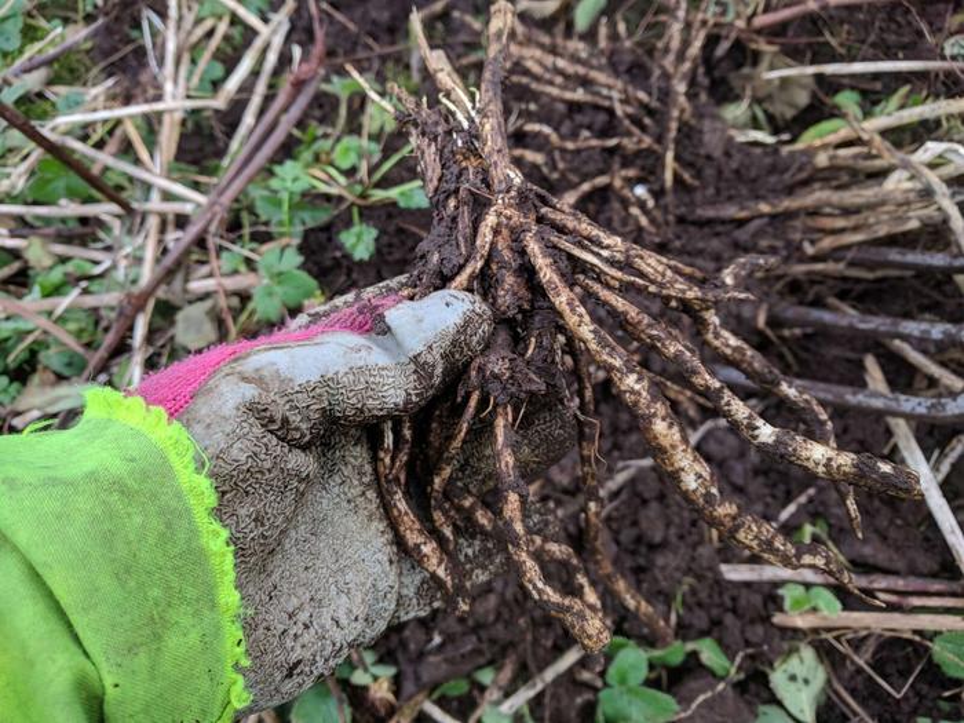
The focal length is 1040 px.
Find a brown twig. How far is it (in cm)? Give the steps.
Location: (226, 185)
Edge pixels: (86, 378), (322, 28)
Apparent size = √((322 − 86)² + (378 − 28)²) = 422 px
Real size ≈ 16.5 cm
Distance from the camera = focal length × real size / apparent size = 1040 × 16.5 / 422 = 40.7 cm
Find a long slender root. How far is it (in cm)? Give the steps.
Location: (674, 435)
Edge pixels: (522, 237), (858, 592)
Apparent size = √((858 − 522)² + (592 − 237)²) = 489 px
Real size ≈ 13.9 cm
Distance from the camera = focal length × real size / apparent size = 1040 × 13.9 / 489 = 29.6 cm
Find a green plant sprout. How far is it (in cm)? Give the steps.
Location: (639, 668)
Edge pixels: (596, 704), (719, 646)
Apparent size = √((719 − 596)² + (704 − 646)²) = 136 px
Real size ≈ 4.5 cm
Distance from the camera = focal length × real size / apparent size = 1040 × 4.5 / 136 = 34.4 cm
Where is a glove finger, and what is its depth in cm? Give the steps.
Location: (368, 368)
Edge pixels: (252, 412), (489, 321)
Apparent size = √((489 − 252)² + (412 − 321)²) = 254 px
Real size ≈ 6.9 cm
Distance from the camera = focal length × real size / apparent size = 1040 × 6.9 / 254 = 28.3 cm
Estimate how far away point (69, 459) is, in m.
0.242
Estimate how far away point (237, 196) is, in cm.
40.6
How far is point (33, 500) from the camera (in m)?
0.228
